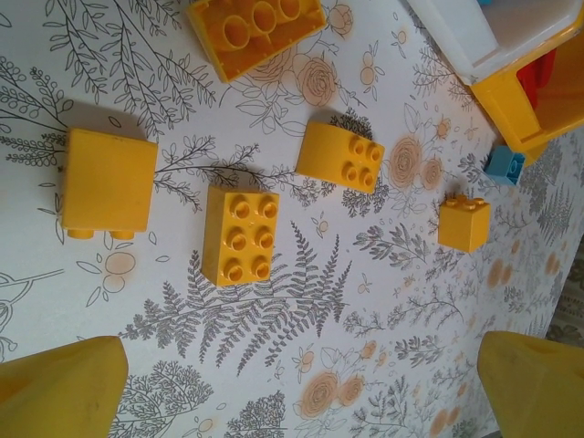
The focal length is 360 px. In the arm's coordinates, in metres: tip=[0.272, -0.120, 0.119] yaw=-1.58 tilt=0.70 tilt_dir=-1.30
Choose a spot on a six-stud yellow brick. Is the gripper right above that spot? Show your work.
Six-stud yellow brick: pixel (241, 235)
Where the gripper would land: (162, 246)
Offset right in the picture: about 0.030 m
Offset up in the picture: about 0.004 m
Picture right, in the arm's axes = (cos(yaw), sin(yaw)) = (cos(-1.58), sin(-1.58)) = (-0.009, -1.000)
Picture up, in the arm's axes = (-sin(yaw), cos(yaw)) = (1.000, -0.009)
Move = offset right * picture right + offset up * picture up = 0.030 * (-0.009, -1.000) + 0.004 * (1.000, -0.009) = (0.004, -0.030) m
Target = tip + move = (0.272, -0.120) + (0.004, -0.030) = (0.276, -0.150) m
Distance to move = sqrt(0.004^2 + (-0.030)^2) = 0.030 m
Lined up (within 0.02 m)? 0.030 >= 0.02, so no
